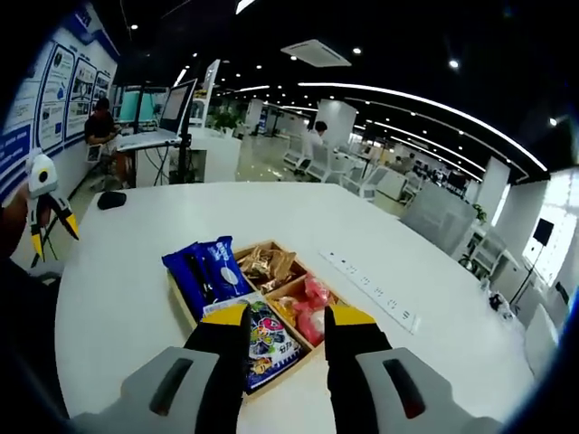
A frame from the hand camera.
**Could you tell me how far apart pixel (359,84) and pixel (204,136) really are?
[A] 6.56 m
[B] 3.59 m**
[B]

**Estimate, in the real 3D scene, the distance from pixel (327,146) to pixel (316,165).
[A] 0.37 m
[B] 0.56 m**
[A]

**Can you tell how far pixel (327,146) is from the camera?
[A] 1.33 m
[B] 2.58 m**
[B]

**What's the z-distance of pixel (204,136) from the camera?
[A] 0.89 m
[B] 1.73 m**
[B]

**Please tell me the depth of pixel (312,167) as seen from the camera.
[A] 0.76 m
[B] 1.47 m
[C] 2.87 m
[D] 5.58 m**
[C]

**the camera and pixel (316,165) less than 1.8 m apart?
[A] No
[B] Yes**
[A]

